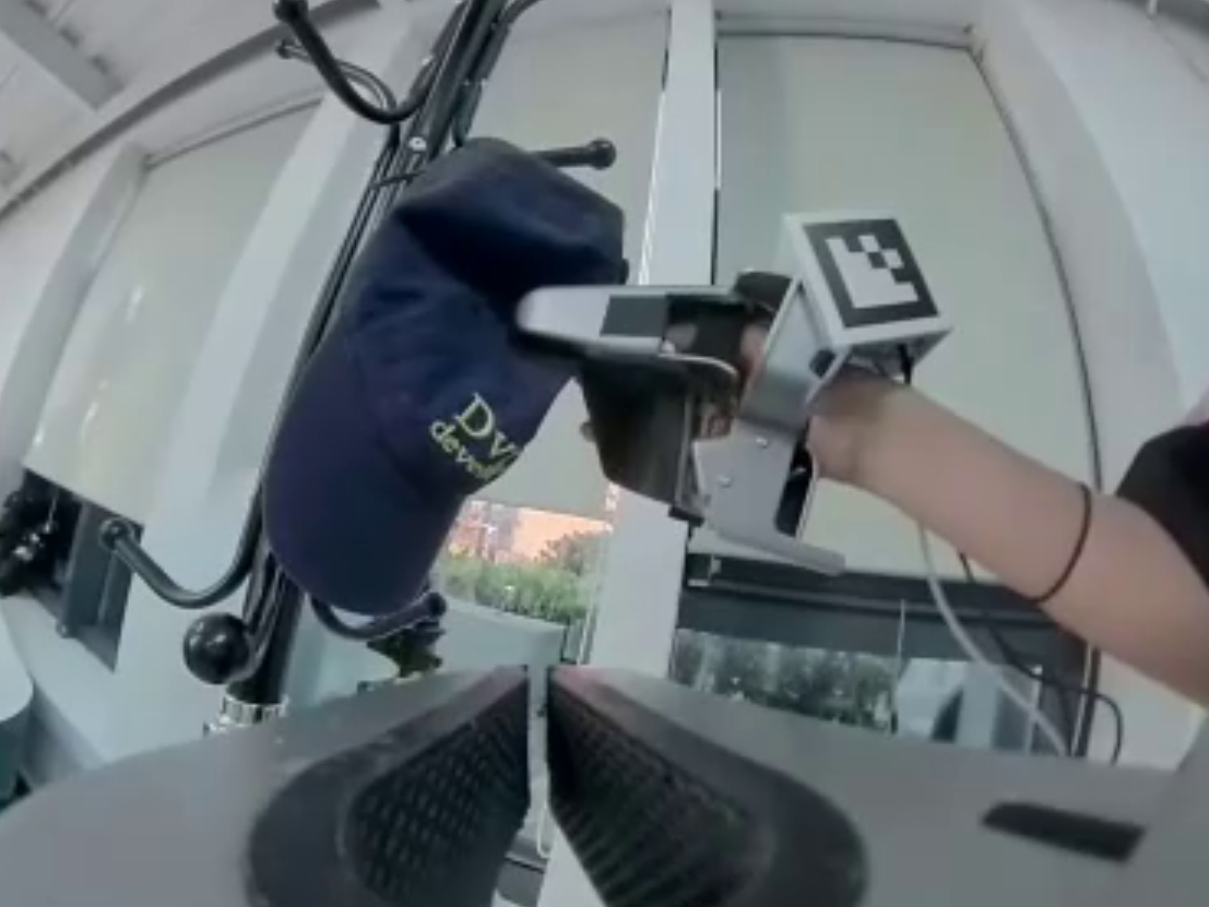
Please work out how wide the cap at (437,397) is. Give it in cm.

About 11.1 cm.

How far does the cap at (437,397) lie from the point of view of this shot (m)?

Somewhere near 0.220 m.

